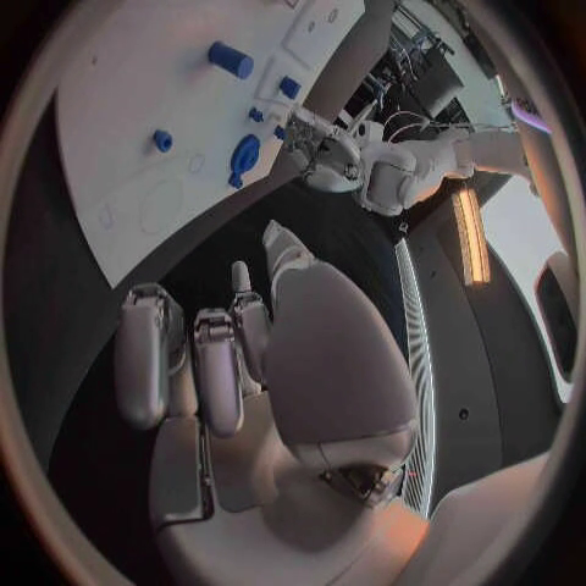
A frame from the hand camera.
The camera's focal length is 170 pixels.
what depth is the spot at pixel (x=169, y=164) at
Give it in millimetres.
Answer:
I'd say 125 millimetres.
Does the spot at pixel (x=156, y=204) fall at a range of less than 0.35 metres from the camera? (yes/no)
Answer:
Yes
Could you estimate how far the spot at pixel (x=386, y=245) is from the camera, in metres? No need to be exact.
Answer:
About 2.11 metres.
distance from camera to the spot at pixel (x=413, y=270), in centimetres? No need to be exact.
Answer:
Roughly 186 centimetres.
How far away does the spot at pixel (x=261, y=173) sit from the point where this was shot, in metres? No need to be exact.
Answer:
0.36 metres from the camera.
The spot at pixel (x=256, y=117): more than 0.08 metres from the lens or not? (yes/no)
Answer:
Yes
